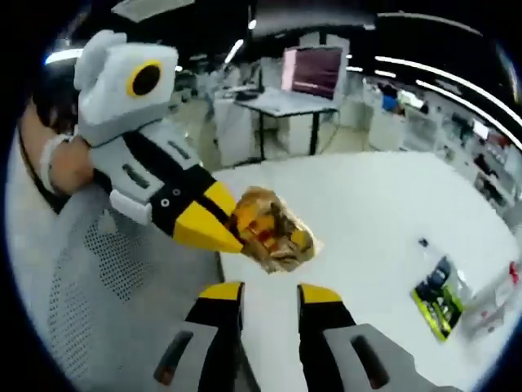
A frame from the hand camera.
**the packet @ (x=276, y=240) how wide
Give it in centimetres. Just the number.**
4

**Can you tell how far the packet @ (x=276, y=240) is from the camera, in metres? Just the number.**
0.11

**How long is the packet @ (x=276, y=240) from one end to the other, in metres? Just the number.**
0.06

